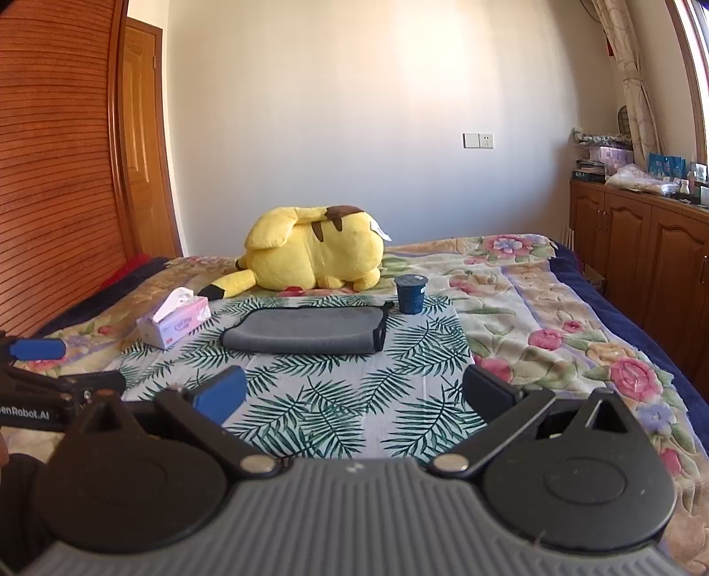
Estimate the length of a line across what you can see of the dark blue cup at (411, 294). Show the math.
True size ≈ 8.2 cm
Opposite edges: (411, 274), (411, 314)
Size in the image = 314 − 274 = 40 px
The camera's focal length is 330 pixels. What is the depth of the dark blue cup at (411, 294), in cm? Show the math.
Depth = focal length × true size ÷ size in the image = 330 × 8.2 ÷ 40 = 67.6 cm
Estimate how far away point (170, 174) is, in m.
1.851
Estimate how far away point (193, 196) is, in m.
1.940
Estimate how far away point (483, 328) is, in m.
0.625
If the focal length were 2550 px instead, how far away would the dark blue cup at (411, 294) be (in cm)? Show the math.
Depth = focal length × true size ÷ size in the image = 2550 × 8.2 ÷ 40 = 522.8 cm
